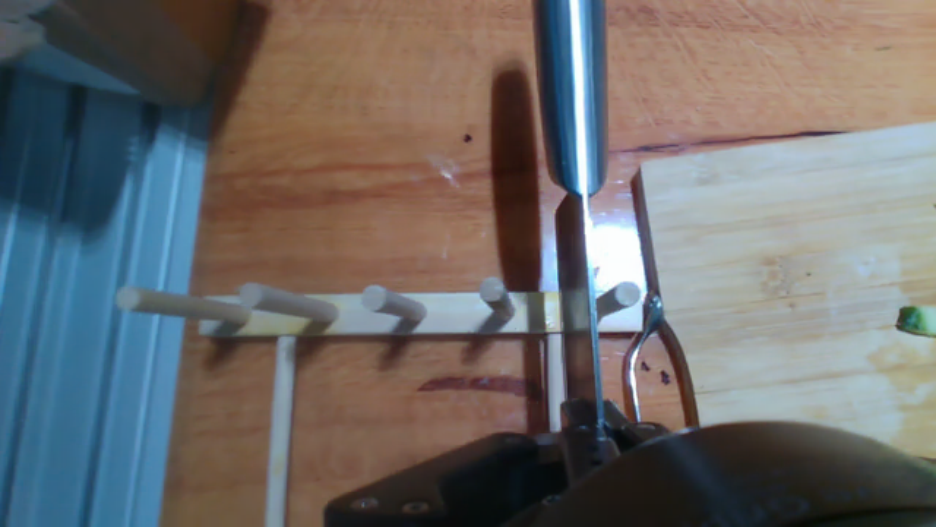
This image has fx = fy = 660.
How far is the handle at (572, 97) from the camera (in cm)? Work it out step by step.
True size ~ 1.9 cm
Edge pixels: (540, 98), (606, 96)
Size in pixels = sqrt((606 - 540)**2 + (98 - 96)**2) = 66 px
Distance from the camera = focal length * true size / size in pixels = 660 * 1.9 / 66 = 19.0 cm
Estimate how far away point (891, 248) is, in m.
0.304
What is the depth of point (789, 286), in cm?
30.5
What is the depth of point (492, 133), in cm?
34.5
